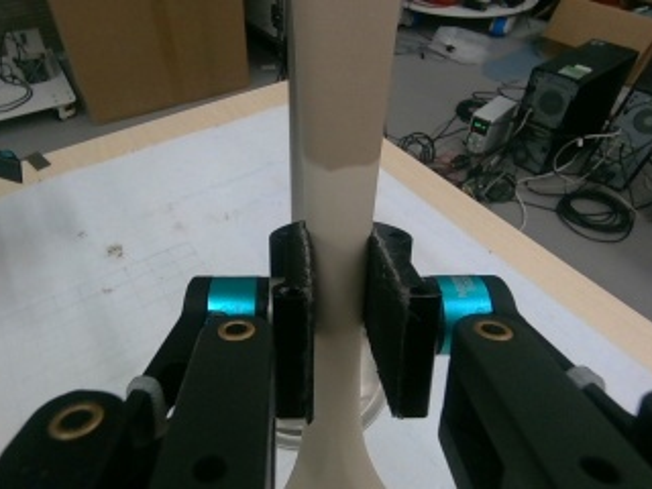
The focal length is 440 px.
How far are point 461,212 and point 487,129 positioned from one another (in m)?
1.268

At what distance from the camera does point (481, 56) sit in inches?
96.96

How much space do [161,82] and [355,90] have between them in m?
2.160

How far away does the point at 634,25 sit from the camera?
2052 millimetres

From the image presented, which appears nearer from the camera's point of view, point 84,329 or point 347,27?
point 347,27

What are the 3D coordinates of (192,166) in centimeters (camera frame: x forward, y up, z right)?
(57.6, 10.4, -17.8)

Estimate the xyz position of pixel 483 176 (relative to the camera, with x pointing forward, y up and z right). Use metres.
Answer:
(1.669, 0.250, 0.573)

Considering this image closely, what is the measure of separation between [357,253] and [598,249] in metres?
1.586

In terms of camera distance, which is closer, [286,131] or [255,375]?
[255,375]

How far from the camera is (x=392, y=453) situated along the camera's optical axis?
1.082 ft

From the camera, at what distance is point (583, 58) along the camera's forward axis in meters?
1.560

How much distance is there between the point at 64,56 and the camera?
7.291ft

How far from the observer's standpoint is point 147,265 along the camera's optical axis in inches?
17.64

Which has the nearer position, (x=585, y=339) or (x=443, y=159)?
(x=585, y=339)

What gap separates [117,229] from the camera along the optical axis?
48.6cm

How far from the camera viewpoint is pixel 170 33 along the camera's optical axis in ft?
6.084

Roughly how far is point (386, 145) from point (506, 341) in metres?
0.604

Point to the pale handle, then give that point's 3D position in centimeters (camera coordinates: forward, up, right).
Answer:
(335, 204), at (8.9, 0.8, 0.2)
